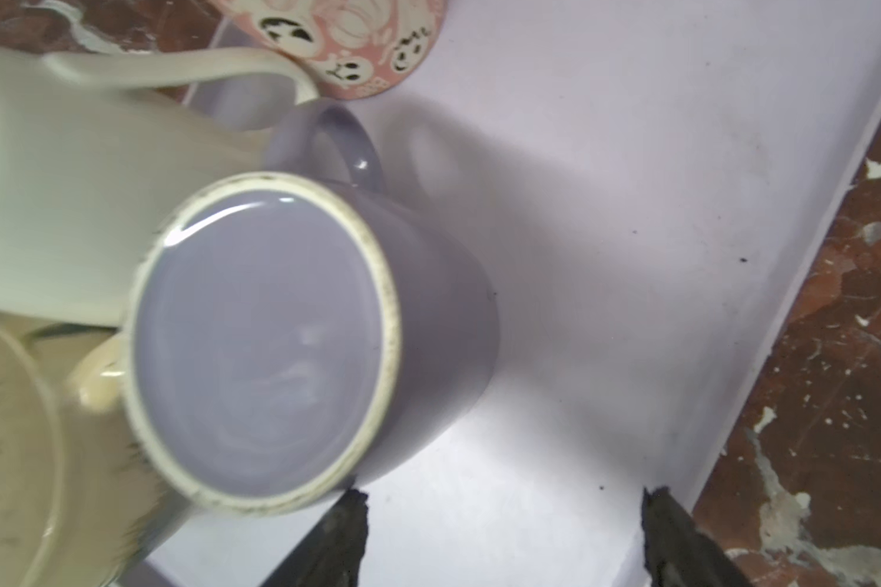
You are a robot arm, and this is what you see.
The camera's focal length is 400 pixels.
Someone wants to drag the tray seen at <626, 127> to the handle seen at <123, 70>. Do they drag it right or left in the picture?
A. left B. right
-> A
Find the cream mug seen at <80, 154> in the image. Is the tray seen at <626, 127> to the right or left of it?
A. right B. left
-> A
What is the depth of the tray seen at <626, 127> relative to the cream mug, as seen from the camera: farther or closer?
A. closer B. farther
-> B
